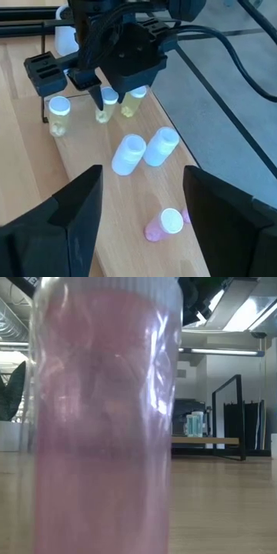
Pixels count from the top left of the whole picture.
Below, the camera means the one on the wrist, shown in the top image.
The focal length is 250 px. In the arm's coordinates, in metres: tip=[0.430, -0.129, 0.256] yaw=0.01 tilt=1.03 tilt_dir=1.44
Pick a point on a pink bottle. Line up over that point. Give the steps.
Pink bottle: pixel (165, 224)
Spot straight below the gripper: (81, 274)
Gap right in the picture ≈ 0.075 m
Gap up in the picture ≈ 0.035 m
Picture right, in the arm's axes = (cos(yaw), sin(yaw)) = (cos(0.01), sin(0.01)) = (1.000, 0.010)
Picture up, in the arm's axes = (-sin(yaw), cos(yaw)) = (-0.010, 1.000)
Move = gap right × picture right + gap up × picture up = 0.075 × (1.000, 0.010) + 0.035 × (-0.010, 1.000) = (0.075, 0.036) m
Goal = tip + move = (0.430, -0.129) + (0.075, 0.036) = (0.505, -0.093) m
Distance to move = √(0.075² + 0.036²) = 0.083 m
Lined up before moving (within 0.02 m)? 0.083 ≥ 0.02, so no
